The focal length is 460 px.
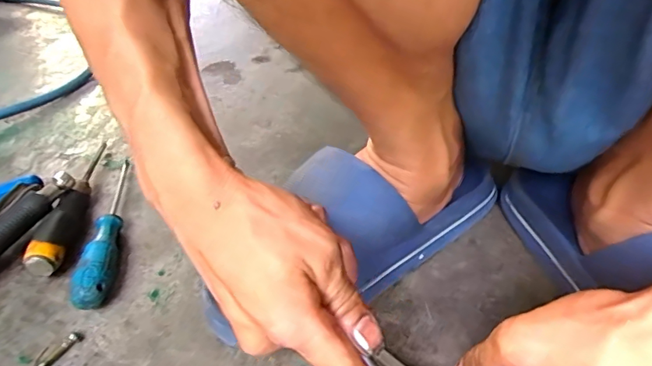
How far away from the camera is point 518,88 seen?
27.5 cm

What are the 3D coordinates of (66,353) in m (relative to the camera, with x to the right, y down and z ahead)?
(-0.187, 0.123, 0.333)

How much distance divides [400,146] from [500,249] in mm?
144

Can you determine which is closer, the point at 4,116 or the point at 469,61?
the point at 469,61

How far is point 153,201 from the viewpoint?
24.8 cm

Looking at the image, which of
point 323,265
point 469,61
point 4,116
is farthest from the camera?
point 4,116

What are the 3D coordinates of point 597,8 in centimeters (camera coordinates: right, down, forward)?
(12.3, -7.9, 20.8)

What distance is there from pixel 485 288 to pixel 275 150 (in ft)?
0.899

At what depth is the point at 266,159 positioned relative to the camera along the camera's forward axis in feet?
1.689

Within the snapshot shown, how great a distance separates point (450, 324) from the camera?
33.4 cm

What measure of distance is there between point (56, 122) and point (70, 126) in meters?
0.027

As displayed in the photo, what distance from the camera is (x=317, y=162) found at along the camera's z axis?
38.3 cm

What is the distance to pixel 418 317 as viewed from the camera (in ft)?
1.121

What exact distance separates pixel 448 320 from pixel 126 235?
0.963ft

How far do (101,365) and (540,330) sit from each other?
287 mm

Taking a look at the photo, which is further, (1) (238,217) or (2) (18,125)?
(2) (18,125)

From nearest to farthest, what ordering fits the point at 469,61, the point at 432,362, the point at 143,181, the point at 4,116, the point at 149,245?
the point at 143,181 < the point at 469,61 < the point at 432,362 < the point at 149,245 < the point at 4,116

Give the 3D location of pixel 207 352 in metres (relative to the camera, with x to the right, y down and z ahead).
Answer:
(-0.085, 0.122, 0.330)

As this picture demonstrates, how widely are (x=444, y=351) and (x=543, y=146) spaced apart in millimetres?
155

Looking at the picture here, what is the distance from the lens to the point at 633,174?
276mm

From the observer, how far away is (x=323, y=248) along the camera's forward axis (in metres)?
0.228

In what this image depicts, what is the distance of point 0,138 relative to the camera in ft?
1.917

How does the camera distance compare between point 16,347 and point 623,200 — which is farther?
point 16,347
